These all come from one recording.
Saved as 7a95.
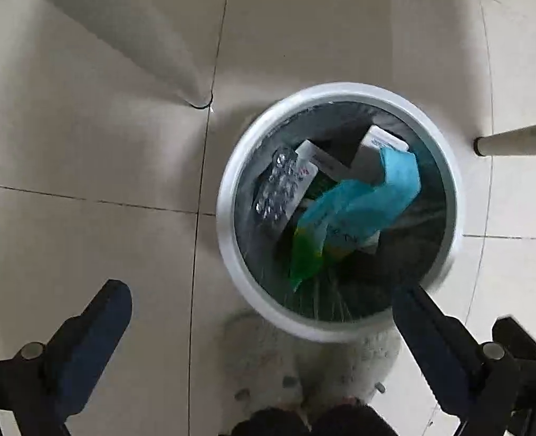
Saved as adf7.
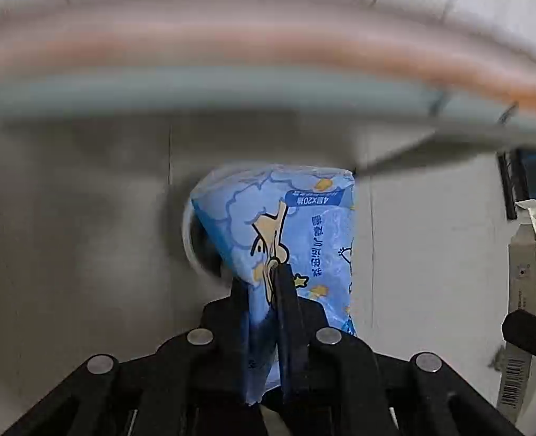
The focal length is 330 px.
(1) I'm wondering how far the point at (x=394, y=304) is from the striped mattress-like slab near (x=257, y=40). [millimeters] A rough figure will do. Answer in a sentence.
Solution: The estimated distance from the point at (x=394, y=304) to the striped mattress-like slab near (x=257, y=40) is 974 millimeters.
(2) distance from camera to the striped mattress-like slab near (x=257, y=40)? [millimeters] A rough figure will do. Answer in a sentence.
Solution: The depth of the striped mattress-like slab near (x=257, y=40) is 170 millimeters.
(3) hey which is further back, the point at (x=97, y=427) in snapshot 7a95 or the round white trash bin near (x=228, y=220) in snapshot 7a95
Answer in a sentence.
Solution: For the point at (x=97, y=427) in snapshot 7a95 versus the round white trash bin near (x=228, y=220) in snapshot 7a95, the deeper object is the point at (x=97, y=427) in snapshot 7a95.
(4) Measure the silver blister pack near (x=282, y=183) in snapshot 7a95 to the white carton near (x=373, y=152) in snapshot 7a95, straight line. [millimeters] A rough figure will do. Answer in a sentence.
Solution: The white carton near (x=373, y=152) in snapshot 7a95 lies at a distance from the silver blister pack near (x=282, y=183) in snapshot 7a95 of about 131 millimeters.
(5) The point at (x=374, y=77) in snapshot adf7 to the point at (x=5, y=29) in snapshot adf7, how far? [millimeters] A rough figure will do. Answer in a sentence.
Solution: A string stretched from the point at (x=374, y=77) in snapshot adf7 to the point at (x=5, y=29) in snapshot adf7 would measure 257 millimeters.
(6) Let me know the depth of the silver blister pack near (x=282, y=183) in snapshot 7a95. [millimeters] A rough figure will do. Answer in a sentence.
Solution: The image puts the silver blister pack near (x=282, y=183) in snapshot 7a95 at a depth of 404 millimeters.
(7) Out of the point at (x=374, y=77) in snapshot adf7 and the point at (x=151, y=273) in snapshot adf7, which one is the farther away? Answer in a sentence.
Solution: Of the two, the point at (x=374, y=77) in snapshot adf7 and the point at (x=151, y=273) in snapshot adf7, the farther is the point at (x=151, y=273) in snapshot adf7.
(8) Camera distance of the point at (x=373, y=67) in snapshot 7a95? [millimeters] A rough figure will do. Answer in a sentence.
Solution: The distance between the lens and the point at (x=373, y=67) in snapshot 7a95 is 519 millimeters.
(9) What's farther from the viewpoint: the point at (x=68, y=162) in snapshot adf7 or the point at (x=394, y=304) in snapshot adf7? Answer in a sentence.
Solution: Out of the point at (x=68, y=162) in snapshot adf7 and the point at (x=394, y=304) in snapshot adf7, the one further from the camera is the point at (x=394, y=304) in snapshot adf7.
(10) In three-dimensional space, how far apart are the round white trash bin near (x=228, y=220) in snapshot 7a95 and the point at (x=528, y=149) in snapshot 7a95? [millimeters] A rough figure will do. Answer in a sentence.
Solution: Taking depth into account, the round white trash bin near (x=228, y=220) in snapshot 7a95 and the point at (x=528, y=149) in snapshot 7a95 are 497 millimeters apart.
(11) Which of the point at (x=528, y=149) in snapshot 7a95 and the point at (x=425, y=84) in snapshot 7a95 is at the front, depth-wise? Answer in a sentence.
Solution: Of the two, the point at (x=528, y=149) in snapshot 7a95 and the point at (x=425, y=84) in snapshot 7a95, the one nearest the camera is the point at (x=528, y=149) in snapshot 7a95.
